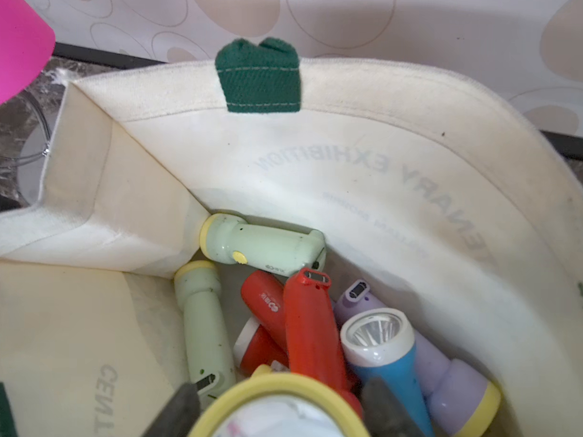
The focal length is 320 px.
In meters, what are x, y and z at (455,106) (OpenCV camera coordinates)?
(0.068, -0.044, 0.136)

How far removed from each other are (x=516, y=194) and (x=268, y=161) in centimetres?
13.0

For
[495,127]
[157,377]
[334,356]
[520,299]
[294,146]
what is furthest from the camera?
[157,377]

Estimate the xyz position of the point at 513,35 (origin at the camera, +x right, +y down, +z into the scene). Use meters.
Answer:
(0.186, -0.144, 0.274)

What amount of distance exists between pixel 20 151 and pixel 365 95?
1.698ft

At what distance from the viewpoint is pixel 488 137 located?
0.433ft

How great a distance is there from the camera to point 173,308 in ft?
0.997

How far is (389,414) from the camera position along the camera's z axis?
78 millimetres

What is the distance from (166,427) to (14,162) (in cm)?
53.1

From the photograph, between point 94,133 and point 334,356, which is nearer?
point 94,133

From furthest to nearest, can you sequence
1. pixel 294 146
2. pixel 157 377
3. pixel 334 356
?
pixel 157 377 → pixel 334 356 → pixel 294 146

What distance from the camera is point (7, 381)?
5.78 inches

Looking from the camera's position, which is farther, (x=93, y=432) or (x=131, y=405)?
(x=131, y=405)

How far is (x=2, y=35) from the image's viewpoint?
19.5 centimetres

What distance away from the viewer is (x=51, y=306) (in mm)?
186

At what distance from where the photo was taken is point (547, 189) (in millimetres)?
117

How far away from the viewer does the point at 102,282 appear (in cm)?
23.8

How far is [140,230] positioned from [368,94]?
161 millimetres

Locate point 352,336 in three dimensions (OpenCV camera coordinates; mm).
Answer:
(40, 73, 214)

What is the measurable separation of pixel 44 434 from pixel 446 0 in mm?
377

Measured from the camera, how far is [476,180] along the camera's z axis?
0.478 ft

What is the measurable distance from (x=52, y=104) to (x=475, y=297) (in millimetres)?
566
